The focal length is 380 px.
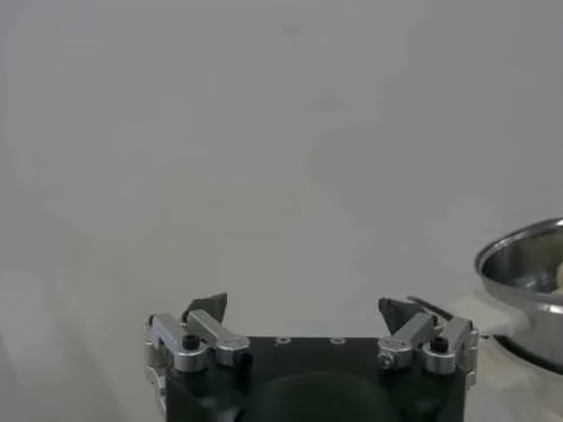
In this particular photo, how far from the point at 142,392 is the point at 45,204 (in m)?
0.405

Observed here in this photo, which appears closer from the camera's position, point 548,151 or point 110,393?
point 548,151

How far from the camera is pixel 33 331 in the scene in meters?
0.726

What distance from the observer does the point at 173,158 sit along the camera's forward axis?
0.696m

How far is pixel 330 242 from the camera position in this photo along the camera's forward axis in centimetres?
68.5

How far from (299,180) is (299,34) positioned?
0.257 meters

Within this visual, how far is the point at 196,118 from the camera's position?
69.1 centimetres

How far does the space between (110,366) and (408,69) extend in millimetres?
779

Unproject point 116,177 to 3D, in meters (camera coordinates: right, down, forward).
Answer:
(-0.307, -0.063, 0.703)

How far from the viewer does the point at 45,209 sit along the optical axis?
71.2cm

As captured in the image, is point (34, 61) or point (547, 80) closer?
point (547, 80)

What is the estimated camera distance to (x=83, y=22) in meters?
0.697

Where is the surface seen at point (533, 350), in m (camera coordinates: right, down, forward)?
(0.227, 0.125, 0.334)

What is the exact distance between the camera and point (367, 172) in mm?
674

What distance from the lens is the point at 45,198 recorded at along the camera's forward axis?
2.335 feet

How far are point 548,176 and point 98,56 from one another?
83.4cm

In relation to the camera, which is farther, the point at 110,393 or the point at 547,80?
the point at 110,393

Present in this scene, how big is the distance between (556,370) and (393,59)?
0.530 meters

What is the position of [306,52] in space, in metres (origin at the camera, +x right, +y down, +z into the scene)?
(0.045, -0.281, 0.673)

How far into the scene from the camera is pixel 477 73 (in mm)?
651

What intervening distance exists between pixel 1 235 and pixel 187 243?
1.194 ft
